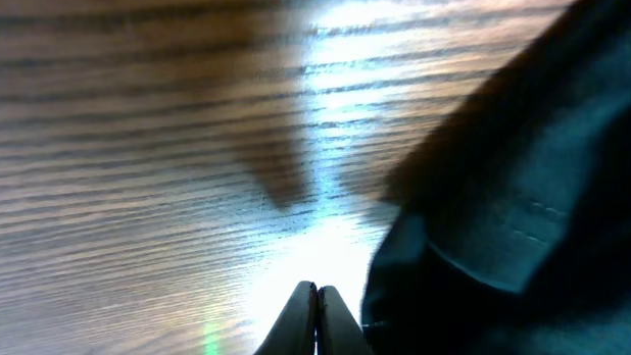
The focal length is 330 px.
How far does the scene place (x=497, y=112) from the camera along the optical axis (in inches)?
2.89

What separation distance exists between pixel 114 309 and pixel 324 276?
0.077 metres

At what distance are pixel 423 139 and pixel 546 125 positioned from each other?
0.087 ft

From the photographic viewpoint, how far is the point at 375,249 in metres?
0.119

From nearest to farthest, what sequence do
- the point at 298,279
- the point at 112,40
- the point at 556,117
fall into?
the point at 112,40 → the point at 556,117 → the point at 298,279

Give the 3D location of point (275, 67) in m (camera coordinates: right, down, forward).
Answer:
(-0.007, -0.018, 0.056)

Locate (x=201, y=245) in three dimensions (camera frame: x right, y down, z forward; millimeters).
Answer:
(-33, 19, 95)

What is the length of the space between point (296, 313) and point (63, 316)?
9.8 centimetres

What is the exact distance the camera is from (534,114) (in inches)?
2.84

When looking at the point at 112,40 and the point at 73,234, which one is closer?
the point at 112,40

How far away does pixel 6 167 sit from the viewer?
62 millimetres

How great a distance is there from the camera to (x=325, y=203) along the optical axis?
0.090m

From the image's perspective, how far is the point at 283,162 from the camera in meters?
0.074

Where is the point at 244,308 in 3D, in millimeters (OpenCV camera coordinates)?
(-30, 56, 141)

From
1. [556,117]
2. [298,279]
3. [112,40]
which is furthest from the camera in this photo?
[298,279]

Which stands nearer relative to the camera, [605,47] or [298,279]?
[605,47]

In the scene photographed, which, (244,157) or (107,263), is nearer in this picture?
(244,157)

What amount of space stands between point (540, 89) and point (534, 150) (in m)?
0.015

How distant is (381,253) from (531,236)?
4.9 cm

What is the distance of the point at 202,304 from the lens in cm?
13.0

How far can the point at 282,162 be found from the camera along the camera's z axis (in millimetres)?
74

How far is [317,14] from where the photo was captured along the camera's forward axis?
1.97 inches
